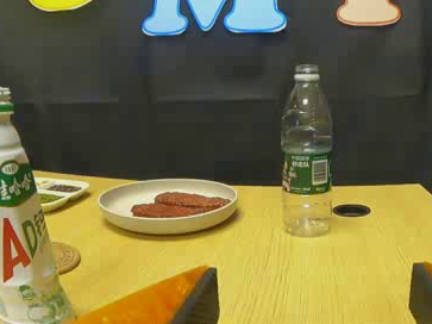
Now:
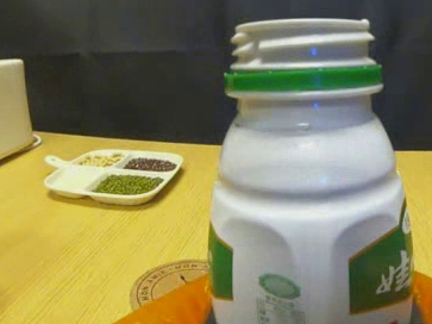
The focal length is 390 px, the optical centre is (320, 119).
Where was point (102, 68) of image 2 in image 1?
[53, 115]
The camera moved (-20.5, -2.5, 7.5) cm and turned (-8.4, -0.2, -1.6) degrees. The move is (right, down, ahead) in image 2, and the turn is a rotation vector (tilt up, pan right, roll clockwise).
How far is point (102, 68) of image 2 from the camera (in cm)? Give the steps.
In image 1: (53, 115)
Lens distortion: too large to triangulate
Depth: about 73.1 cm
